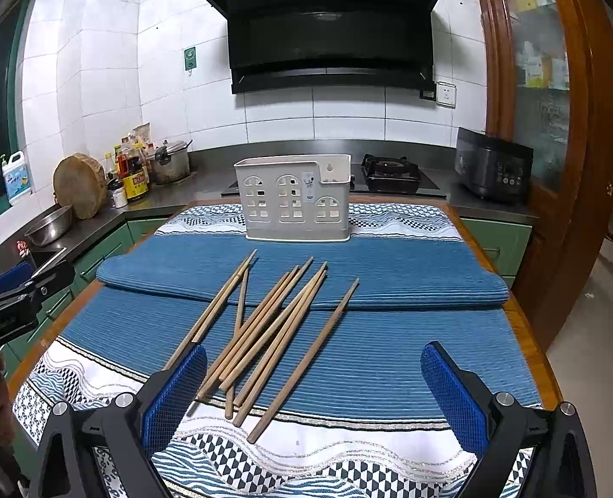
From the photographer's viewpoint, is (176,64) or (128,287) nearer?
(128,287)

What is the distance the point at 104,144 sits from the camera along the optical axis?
953 millimetres

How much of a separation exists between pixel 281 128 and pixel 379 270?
1.031m

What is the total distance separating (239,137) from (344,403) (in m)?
1.283

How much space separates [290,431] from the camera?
0.614ft

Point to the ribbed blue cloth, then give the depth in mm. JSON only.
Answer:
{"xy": [398, 356], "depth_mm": 250}

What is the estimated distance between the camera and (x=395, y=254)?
0.416 meters

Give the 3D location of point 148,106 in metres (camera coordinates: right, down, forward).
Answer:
(-0.895, -0.833, 1.150)

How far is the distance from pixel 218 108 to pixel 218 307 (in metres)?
1.187

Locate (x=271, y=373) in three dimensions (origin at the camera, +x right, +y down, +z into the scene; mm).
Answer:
(-36, 125, 244)

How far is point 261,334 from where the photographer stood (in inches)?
11.14

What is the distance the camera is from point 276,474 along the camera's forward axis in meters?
0.150

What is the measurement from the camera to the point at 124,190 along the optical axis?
937mm

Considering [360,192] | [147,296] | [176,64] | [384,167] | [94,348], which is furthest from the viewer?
[176,64]

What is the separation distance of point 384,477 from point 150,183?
1432 mm

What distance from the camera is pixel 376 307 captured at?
1.023ft

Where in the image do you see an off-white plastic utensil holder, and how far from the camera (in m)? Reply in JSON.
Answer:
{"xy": [297, 197], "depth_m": 0.430}

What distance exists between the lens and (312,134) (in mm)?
1170

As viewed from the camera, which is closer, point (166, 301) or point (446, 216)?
point (166, 301)

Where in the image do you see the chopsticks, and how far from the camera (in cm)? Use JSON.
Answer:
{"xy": [270, 335], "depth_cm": 27.5}
